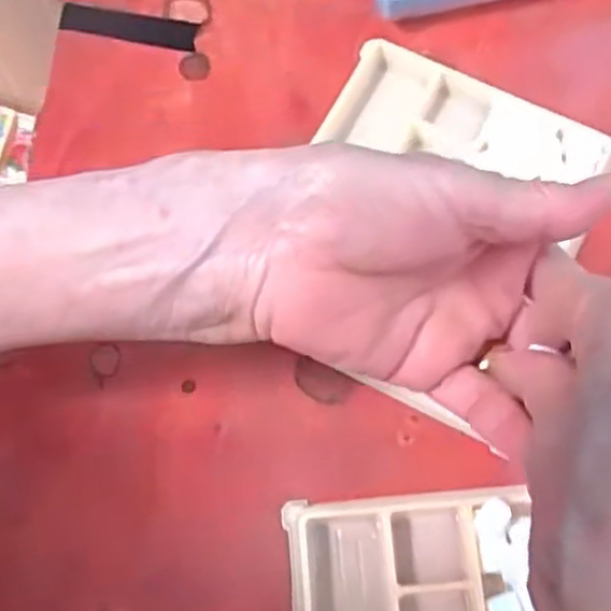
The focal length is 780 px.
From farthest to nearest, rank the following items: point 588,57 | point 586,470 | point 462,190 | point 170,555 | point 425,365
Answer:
point 588,57
point 170,555
point 425,365
point 462,190
point 586,470

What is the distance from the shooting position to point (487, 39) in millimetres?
424

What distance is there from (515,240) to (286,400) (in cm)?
14.2

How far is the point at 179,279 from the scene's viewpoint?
227 millimetres

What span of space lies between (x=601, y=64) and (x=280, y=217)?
0.283 m

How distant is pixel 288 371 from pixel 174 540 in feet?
0.282

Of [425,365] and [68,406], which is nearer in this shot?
[425,365]

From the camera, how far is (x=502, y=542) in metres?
0.293

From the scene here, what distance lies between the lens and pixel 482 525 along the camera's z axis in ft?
0.963

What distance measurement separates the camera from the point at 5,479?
1.079 ft

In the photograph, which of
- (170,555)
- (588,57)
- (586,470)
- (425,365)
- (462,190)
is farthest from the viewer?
(588,57)

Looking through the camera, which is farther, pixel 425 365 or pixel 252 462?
pixel 252 462

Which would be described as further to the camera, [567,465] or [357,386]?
[357,386]

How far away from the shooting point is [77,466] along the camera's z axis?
0.329 metres

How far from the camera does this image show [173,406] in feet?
1.109

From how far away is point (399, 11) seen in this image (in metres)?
0.416

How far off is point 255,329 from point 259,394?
0.111m

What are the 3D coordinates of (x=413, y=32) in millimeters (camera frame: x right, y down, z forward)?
(56, -134, 417)

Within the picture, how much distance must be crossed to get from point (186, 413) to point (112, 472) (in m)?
0.039

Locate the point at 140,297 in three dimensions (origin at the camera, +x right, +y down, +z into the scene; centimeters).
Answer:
(-4.7, -0.1, 23.2)

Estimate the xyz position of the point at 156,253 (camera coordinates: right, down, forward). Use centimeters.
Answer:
(-4.1, -1.3, 22.8)

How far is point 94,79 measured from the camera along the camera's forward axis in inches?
16.84

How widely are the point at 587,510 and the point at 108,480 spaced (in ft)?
0.726
